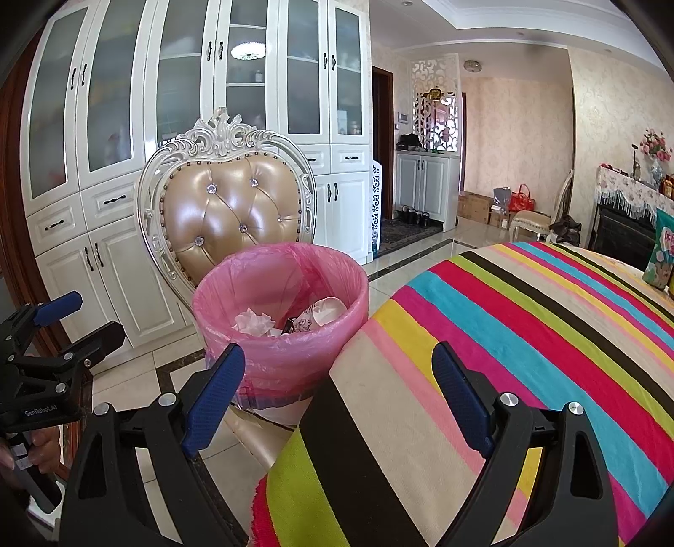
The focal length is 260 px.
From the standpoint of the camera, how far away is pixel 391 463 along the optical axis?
0.154 metres

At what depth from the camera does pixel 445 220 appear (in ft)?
9.913

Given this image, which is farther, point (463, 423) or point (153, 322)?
point (153, 322)

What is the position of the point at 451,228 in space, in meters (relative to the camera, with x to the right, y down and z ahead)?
(1.479, -0.648, 3.162)

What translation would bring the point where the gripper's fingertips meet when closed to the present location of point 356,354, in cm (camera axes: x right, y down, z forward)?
(1.6, 4.4, 13.4)

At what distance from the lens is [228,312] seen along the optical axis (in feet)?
1.293

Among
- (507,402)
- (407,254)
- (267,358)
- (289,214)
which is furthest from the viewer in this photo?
(407,254)

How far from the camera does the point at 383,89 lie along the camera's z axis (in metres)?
2.632

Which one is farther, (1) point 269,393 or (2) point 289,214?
(2) point 289,214

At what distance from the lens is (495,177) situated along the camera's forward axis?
330.6 cm

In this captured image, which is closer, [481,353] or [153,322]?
[481,353]

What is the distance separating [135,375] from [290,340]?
142.7 cm

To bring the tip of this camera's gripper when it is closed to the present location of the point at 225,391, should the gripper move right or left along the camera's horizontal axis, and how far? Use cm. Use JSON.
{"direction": "left", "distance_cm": 4.6}

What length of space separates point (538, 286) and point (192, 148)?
2.760 ft

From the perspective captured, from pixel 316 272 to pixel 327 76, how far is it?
5.200ft

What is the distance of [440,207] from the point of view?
2984 mm

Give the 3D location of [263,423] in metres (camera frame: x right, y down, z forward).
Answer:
(-0.137, 0.263, 0.404)

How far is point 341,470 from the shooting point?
0.494ft

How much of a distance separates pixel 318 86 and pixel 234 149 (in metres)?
1.123

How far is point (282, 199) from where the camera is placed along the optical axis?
712 millimetres

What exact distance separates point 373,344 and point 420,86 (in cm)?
378.3

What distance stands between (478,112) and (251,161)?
4.155m

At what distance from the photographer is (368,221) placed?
210.1 centimetres

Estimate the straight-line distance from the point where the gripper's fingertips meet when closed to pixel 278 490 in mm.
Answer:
123

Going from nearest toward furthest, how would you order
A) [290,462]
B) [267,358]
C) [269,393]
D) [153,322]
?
[290,462], [267,358], [269,393], [153,322]

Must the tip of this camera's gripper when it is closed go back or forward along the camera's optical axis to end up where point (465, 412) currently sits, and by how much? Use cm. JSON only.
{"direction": "back", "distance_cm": 5.5}

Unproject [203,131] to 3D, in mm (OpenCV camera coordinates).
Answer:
(-367, -396, 549)
